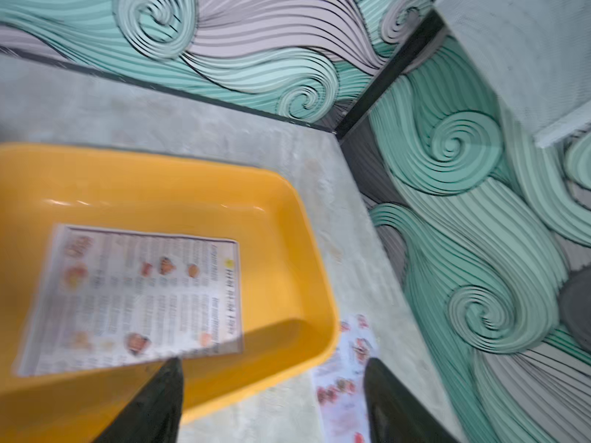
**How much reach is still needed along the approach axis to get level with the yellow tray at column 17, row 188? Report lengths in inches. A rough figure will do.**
7 inches

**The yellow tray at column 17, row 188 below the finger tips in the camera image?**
no

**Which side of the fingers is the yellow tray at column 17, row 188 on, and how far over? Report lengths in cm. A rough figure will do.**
25 centimetres left

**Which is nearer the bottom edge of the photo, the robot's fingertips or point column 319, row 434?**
point column 319, row 434

